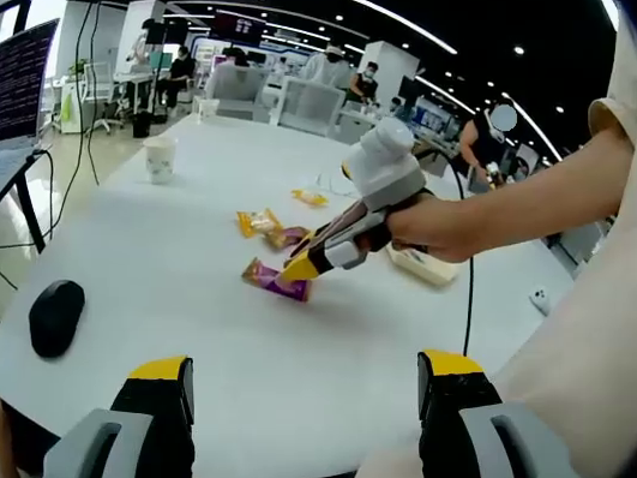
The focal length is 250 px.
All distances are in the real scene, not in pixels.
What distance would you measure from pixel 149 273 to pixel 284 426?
24.4cm

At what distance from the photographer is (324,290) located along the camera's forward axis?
0.358 meters

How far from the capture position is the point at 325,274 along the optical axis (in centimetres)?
38.7

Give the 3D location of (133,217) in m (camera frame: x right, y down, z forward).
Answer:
(-0.300, -0.035, 0.335)

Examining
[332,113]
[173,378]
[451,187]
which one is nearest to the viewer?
[173,378]

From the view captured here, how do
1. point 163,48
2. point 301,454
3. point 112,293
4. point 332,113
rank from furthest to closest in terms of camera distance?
point 163,48 > point 332,113 > point 112,293 > point 301,454

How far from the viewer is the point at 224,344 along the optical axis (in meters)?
0.242

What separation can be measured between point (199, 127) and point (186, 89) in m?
3.627

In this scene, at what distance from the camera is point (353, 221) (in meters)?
0.266

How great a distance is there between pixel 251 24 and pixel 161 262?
9.640 feet

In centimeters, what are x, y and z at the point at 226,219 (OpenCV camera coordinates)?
(-15.7, -3.4, 41.4)

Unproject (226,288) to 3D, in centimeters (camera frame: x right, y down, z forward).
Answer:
(-11.5, 6.3, 30.1)

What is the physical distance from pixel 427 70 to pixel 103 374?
677.4cm

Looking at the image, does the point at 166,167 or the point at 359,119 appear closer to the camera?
the point at 166,167

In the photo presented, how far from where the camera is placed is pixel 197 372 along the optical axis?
20.4cm

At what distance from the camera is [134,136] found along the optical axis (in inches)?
93.79

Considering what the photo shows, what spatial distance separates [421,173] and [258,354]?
0.248 metres

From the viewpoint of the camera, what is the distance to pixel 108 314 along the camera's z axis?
204 mm

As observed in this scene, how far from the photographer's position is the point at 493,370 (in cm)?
31.5

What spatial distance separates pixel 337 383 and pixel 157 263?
0.271 metres

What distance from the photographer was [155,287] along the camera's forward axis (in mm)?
260

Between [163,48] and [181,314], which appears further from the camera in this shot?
[163,48]

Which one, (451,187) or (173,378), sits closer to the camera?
(173,378)
